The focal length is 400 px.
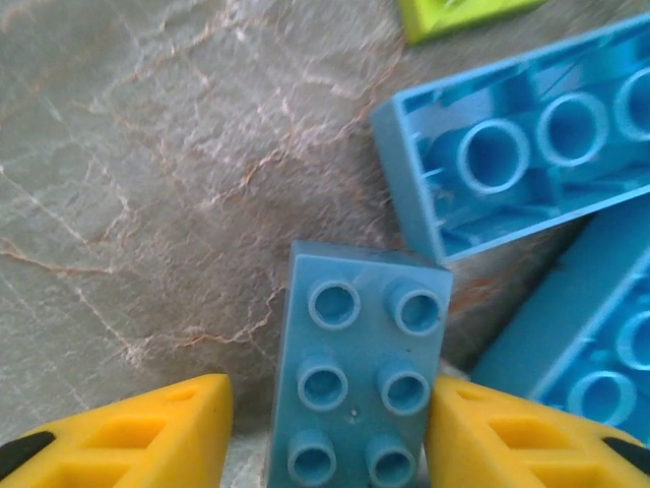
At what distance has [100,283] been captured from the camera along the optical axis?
0.295 ft

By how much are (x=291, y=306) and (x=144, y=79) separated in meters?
0.057

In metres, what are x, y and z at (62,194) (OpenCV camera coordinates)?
(-0.056, -0.011, 0.086)

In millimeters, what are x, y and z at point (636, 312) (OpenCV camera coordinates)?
(65, 14, 82)

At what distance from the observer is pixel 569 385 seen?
0.277 feet

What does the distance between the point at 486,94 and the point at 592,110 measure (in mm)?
21

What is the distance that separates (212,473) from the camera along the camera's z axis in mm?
80

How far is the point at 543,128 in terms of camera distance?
0.237 ft

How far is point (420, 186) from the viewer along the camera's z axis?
0.071m

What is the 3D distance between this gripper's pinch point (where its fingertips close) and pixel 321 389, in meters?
0.016

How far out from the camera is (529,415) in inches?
2.77

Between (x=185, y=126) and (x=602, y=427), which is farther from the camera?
(x=185, y=126)

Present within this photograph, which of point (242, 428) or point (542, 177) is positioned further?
point (242, 428)

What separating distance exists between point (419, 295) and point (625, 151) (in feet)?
0.165

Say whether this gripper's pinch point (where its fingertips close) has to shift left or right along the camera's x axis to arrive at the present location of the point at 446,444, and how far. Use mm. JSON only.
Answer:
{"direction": "right", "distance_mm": 23}

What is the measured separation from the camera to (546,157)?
7.3cm

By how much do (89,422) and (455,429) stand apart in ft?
0.210

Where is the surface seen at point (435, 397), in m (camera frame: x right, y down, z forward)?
(0.024, 0.031, 0.081)

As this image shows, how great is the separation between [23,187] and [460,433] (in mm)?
100

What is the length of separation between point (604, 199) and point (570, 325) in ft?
0.089

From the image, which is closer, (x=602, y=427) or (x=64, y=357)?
(x=602, y=427)

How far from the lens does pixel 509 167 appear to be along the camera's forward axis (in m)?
0.074

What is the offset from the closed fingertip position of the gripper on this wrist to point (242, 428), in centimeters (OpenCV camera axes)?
(-2.1, 1.1, 0.6)

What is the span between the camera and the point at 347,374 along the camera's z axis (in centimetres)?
7.8
